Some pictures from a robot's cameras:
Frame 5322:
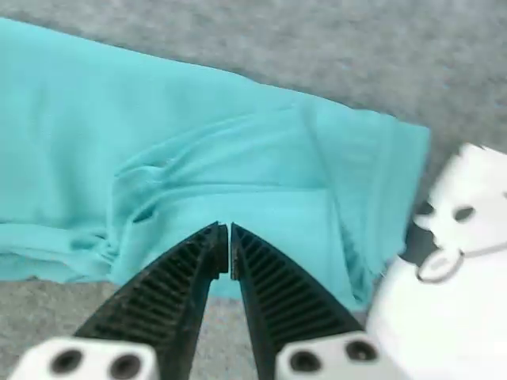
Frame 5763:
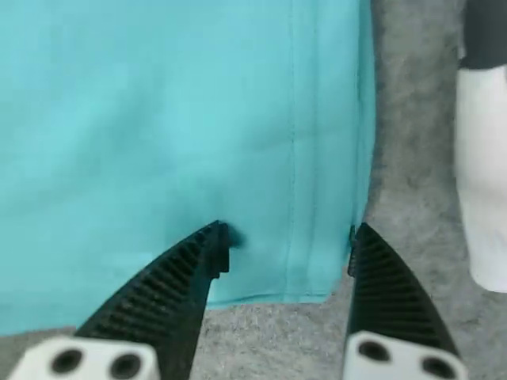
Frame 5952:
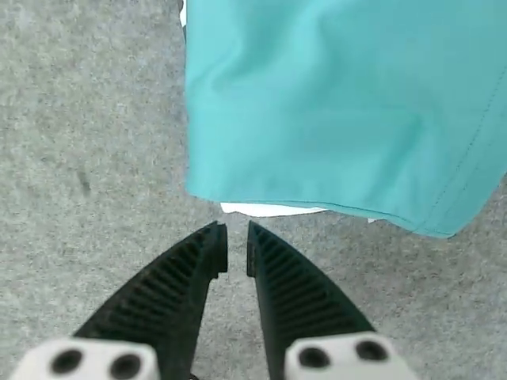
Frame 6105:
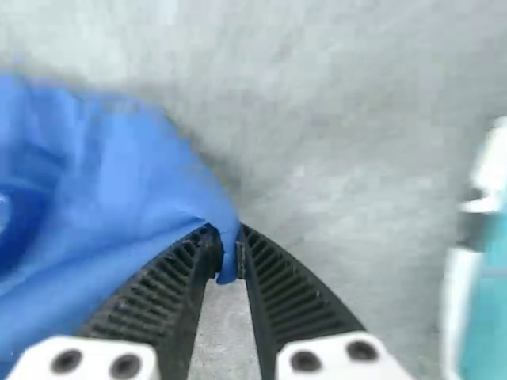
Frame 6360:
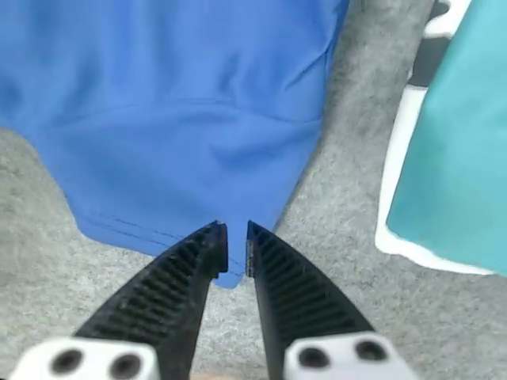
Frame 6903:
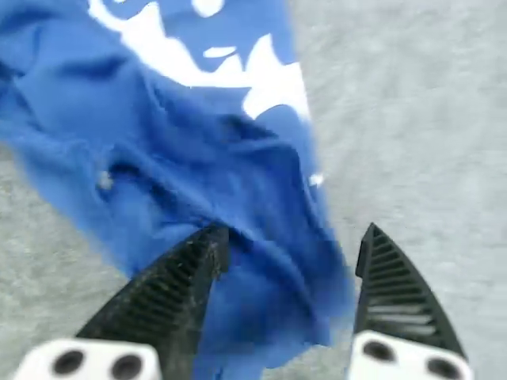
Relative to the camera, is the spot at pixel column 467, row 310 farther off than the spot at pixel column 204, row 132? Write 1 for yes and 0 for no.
1
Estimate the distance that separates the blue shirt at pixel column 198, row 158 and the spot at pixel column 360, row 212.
97 millimeters
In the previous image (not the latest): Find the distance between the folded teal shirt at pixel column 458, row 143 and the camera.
132 millimeters
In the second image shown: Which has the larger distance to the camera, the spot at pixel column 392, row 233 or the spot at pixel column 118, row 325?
The spot at pixel column 392, row 233
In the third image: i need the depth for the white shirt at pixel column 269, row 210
191 millimeters
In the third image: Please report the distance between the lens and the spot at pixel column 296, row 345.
77 millimeters
